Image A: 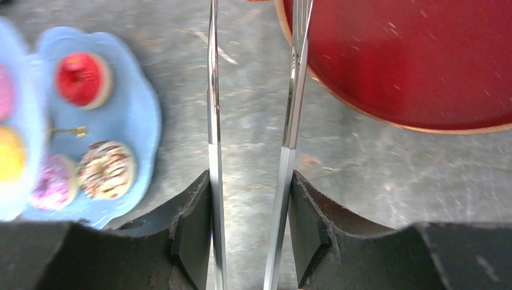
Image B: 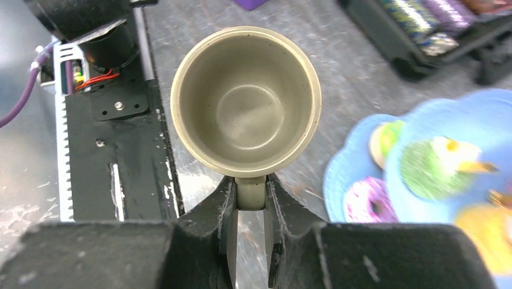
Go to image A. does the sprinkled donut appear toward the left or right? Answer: Left.
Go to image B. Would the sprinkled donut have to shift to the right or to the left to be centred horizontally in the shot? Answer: Left.
